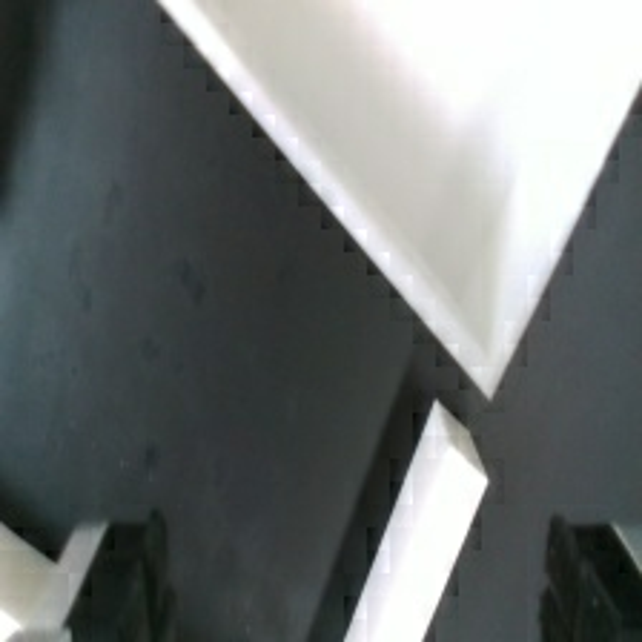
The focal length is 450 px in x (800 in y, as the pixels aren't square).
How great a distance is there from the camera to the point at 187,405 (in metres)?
0.24

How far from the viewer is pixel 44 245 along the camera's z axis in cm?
22.3

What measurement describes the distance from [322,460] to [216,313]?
7.0cm

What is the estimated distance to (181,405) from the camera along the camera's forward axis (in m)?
0.24

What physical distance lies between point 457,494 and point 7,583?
0.23 meters

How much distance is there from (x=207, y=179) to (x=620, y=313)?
0.21 m

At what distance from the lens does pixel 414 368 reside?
232 millimetres

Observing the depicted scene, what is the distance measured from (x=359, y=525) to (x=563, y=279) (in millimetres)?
125

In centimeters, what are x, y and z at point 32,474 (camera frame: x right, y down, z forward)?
(-15.7, 4.8, 24.3)

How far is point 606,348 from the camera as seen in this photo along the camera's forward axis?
22.9cm

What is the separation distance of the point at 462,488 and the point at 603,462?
3.47 inches

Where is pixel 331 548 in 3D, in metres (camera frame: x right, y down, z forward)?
(0.003, 0.072, 0.249)

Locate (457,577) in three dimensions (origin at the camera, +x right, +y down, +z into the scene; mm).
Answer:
(73, 81, 251)

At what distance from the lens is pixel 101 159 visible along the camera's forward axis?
21.6 centimetres

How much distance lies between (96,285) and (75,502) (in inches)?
2.81

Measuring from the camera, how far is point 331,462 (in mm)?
241

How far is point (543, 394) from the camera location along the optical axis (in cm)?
23.3

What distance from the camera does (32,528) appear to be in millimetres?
249

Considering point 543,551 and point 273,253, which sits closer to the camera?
point 273,253

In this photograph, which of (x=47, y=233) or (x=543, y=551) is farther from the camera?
(x=543, y=551)
